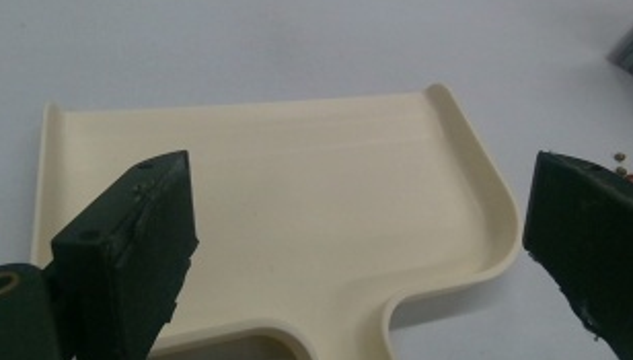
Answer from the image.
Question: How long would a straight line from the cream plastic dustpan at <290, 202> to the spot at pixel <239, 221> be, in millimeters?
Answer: About 22 mm

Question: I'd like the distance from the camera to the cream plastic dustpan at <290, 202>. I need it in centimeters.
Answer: About 18.0 cm

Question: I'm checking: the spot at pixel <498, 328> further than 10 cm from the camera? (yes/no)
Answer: Yes

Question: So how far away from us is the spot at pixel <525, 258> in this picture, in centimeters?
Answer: About 19.0 cm

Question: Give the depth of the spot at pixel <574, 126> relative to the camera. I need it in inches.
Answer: About 9.7 in

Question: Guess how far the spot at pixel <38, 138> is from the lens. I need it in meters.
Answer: About 0.174 m

